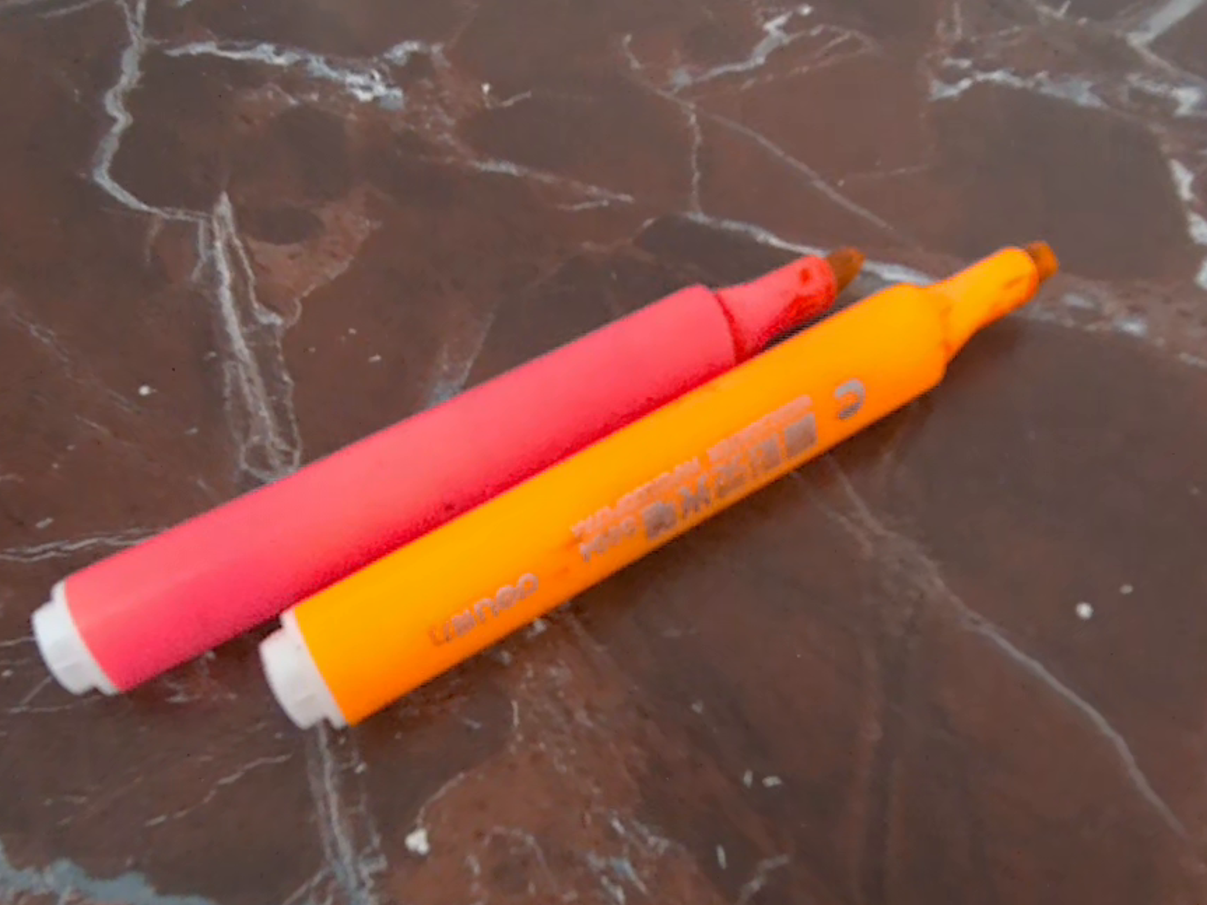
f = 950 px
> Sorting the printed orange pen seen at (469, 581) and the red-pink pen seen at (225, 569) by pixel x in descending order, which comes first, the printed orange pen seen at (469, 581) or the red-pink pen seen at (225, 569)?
the printed orange pen
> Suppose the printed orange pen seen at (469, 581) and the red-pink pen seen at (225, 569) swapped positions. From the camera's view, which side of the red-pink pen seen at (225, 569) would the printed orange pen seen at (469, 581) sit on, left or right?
left
